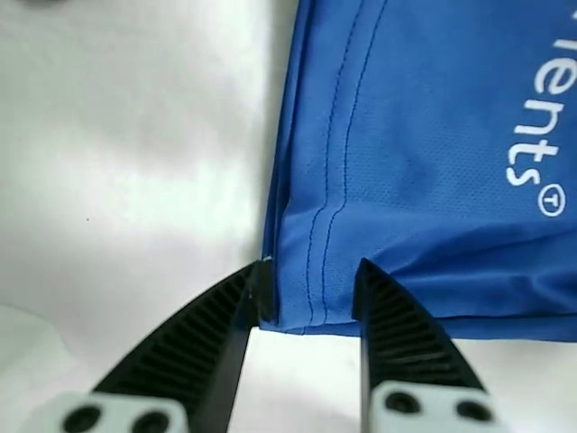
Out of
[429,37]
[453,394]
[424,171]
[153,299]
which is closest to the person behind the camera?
[453,394]

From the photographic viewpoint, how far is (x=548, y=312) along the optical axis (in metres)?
0.186

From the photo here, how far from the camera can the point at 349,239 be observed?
0.165 meters

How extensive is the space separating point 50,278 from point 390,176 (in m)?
0.148

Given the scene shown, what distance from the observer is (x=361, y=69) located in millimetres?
133

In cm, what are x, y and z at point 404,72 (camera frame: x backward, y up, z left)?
(-13.6, 4.8, -3.9)

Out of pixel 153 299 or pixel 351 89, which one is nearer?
pixel 351 89

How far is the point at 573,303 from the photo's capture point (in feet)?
0.599

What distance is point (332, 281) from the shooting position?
172 mm

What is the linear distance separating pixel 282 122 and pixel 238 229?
0.159 feet

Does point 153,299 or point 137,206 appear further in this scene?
point 153,299

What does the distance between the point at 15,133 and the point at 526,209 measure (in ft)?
0.634

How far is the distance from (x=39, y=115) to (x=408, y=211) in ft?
0.455

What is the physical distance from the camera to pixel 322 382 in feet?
0.705

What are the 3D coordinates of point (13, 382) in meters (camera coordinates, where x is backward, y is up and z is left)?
(-0.179, -0.073, 0.121)

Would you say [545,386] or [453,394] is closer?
[453,394]

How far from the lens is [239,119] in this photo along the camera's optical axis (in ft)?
0.469

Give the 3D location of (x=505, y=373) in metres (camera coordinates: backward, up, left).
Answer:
(-0.216, -0.082, -0.115)

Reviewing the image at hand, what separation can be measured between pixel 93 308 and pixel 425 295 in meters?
0.148

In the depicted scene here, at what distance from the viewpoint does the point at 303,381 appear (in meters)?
0.214

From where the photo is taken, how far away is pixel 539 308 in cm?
18.5

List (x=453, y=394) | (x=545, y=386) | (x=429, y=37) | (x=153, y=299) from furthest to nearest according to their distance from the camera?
1. (x=545, y=386)
2. (x=153, y=299)
3. (x=429, y=37)
4. (x=453, y=394)

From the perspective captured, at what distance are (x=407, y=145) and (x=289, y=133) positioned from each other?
0.043 meters
